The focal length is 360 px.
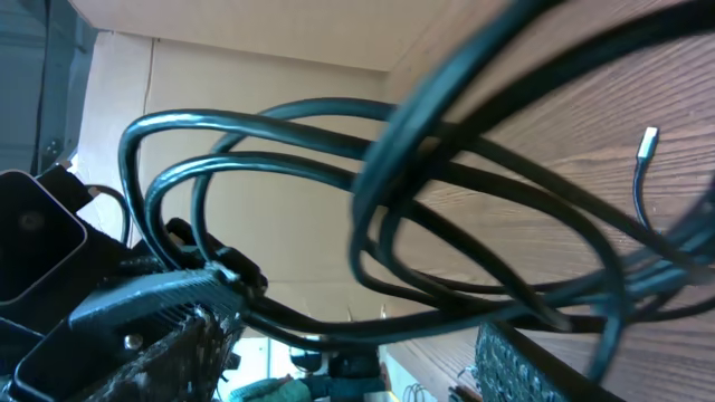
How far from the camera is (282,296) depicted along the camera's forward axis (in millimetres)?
984

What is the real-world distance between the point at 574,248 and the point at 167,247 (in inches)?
17.03

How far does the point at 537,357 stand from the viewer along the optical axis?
0.069 metres

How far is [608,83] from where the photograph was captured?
1.248 feet

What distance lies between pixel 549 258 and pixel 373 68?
76.5 cm

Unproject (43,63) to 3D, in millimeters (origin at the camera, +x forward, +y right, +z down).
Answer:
(2604, -2256, -985)

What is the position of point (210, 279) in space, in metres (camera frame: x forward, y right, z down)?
(0.121, -0.048, 0.027)

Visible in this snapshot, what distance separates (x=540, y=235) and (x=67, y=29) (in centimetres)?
355.9

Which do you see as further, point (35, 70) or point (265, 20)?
point (35, 70)

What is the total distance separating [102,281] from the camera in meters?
0.173

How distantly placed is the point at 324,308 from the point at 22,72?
301.1 centimetres

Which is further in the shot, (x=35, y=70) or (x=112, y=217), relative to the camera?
(x=35, y=70)

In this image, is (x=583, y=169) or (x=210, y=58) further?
(x=210, y=58)

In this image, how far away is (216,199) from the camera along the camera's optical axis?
0.958 metres

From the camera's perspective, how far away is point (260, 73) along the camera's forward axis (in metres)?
1.016

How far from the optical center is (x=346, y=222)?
105.5 cm

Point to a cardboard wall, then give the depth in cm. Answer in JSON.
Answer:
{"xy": [257, 77], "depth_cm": 101.3}

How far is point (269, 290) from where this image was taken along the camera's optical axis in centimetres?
97.9
